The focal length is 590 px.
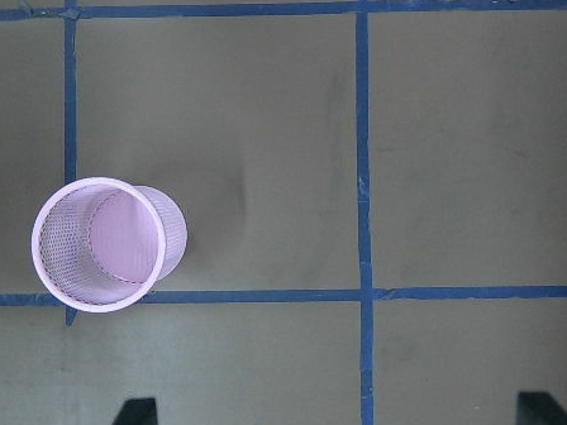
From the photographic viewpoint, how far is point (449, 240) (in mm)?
489

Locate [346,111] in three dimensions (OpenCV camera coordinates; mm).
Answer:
(52, -84, 488)

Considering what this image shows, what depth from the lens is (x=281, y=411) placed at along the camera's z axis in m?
0.495

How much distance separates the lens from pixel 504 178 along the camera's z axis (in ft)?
1.596

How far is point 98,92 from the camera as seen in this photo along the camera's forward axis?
19.40 inches

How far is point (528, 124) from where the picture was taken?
48.5 cm

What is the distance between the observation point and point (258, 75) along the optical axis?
48.9 cm

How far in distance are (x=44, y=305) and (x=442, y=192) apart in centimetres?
34.5

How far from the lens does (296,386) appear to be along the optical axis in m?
0.495

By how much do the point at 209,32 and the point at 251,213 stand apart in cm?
15.5

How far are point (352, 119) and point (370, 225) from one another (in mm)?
90

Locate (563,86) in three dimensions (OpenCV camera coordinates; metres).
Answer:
(0.233, -0.105, 0.484)

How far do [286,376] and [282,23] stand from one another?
0.967 feet

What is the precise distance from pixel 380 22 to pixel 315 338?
26.9 cm

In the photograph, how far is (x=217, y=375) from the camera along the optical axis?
1.627 ft

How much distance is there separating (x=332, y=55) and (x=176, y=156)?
155mm

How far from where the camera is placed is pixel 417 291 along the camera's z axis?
19.32 inches

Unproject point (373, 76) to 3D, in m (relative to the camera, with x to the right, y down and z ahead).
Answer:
(0.075, -0.113, 0.487)
